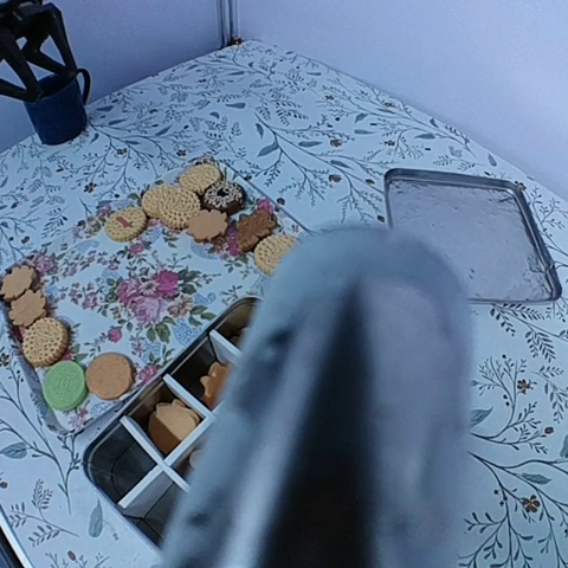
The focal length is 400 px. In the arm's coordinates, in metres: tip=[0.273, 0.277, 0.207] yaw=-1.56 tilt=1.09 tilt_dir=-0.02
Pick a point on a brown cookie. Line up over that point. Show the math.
Brown cookie: pixel (28, 308)
Going straight down, the gripper lands at: (309, 523)
Error right in the image ≈ -0.270 m
Error up in the image ≈ 0.160 m
Image right, in the arm's axes = (cos(yaw), sin(yaw)) = (cos(-1.56), sin(-1.56)) = (0.011, -1.000)
Image up, in the arm's axes = (-sin(yaw), cos(yaw)) = (1.000, 0.011)
Move = error right · image right + error up · image up = -0.270 · (0.011, -1.000) + 0.160 · (1.000, 0.011) = (0.157, 0.272) m
New position = tip + move = (0.273, 0.277) + (0.157, 0.272) = (0.430, 0.549) m
Distance to move = √(0.157² + 0.272²) = 0.314 m
Lined up already (within 0.02 m)? 0.314 ≥ 0.02, so no
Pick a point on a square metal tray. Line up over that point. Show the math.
Square metal tray: pixel (476, 219)
Going straight down, the gripper lands at: (309, 523)
Error right in the image ≈ 0.192 m
Error up in the image ≈ 0.305 m
Image right, in the arm's axes = (cos(yaw), sin(yaw)) = (cos(-1.56), sin(-1.56)) = (0.011, -1.000)
Image up, in the arm's axes = (-sin(yaw), cos(yaw)) = (1.000, 0.011)
Move = error right · image right + error up · image up = 0.192 · (0.011, -1.000) + 0.305 · (1.000, 0.011) = (0.307, -0.189) m
New position = tip + move = (0.273, 0.277) + (0.307, -0.189) = (0.580, 0.088) m
Distance to move = √(0.307² + (-0.189)²) = 0.361 m
Lined up already (within 0.02 m)? 0.361 ≥ 0.02, so no
